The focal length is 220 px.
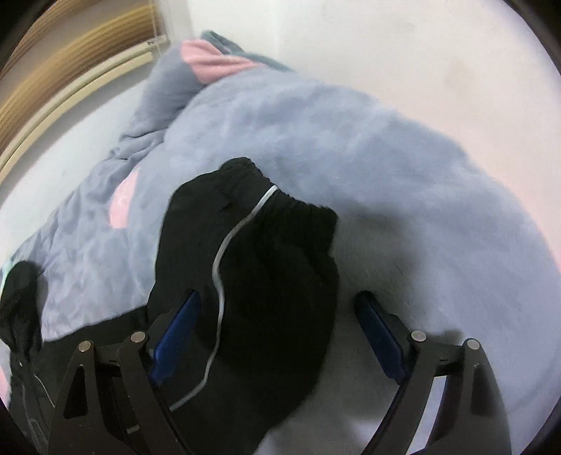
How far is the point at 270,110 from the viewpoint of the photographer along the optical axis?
0.146 metres

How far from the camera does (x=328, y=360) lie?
0.105 m

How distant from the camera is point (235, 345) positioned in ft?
0.339

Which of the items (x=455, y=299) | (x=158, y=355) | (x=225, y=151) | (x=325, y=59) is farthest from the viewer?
(x=325, y=59)

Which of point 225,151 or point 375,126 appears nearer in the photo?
point 375,126

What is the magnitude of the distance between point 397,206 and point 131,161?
1.429 feet

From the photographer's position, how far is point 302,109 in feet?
0.448

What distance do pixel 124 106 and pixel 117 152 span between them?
0.155 meters

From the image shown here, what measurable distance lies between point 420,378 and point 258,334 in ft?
0.261

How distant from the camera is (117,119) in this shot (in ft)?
1.262

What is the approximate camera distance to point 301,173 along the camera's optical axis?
0.409 ft

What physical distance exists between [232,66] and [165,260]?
1.015 feet

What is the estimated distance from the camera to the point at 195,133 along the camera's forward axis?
0.185 metres

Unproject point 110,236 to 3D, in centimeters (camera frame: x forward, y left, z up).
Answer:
(27.2, 27.5, -0.5)

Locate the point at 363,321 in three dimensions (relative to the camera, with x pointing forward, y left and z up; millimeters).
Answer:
(96, -42, -44)

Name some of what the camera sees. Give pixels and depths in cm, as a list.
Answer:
- quilt (350, 147): 11.7 cm

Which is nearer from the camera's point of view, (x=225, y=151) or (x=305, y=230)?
(x=305, y=230)

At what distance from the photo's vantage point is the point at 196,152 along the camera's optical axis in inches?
6.74
